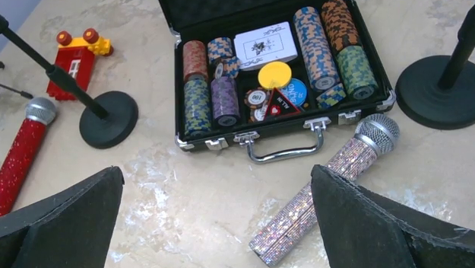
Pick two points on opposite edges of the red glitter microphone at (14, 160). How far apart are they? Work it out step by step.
True span ≈ 4.0 cm
Endpoints: (6, 157), (29, 167)
Span in the image = √((29 − 6)² + (167 − 157)²) = 25 px
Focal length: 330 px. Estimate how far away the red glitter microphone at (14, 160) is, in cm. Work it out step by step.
Distance = focal length × true span / span in the image = 330 × 4.0 / 25 = 52.8 cm
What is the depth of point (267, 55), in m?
0.514
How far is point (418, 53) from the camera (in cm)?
47.3
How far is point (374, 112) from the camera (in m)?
0.429
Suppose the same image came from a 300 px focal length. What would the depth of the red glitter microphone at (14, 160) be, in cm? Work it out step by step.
Distance = focal length × true span / span in the image = 300 × 4.0 / 25 = 48.0 cm
